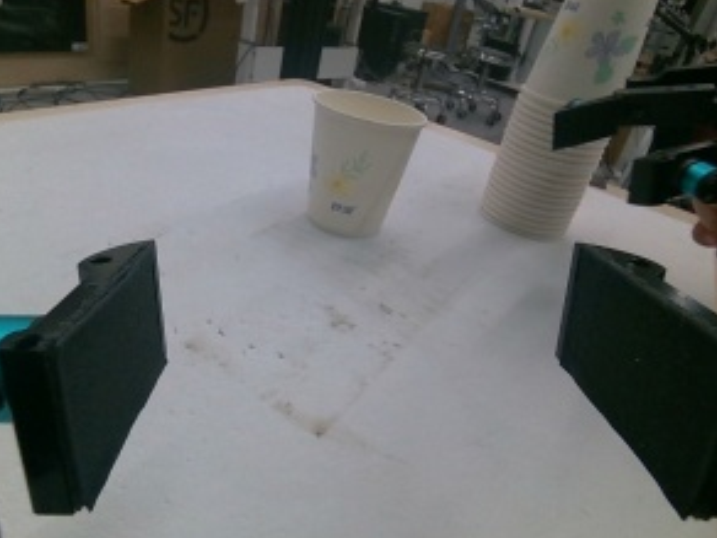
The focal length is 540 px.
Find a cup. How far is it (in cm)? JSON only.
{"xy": [367, 126], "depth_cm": 31.0}
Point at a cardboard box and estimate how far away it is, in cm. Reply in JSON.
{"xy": [185, 13], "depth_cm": 247.8}
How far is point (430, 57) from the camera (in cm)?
363.2
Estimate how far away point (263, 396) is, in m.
0.219
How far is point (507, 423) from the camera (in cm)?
23.1
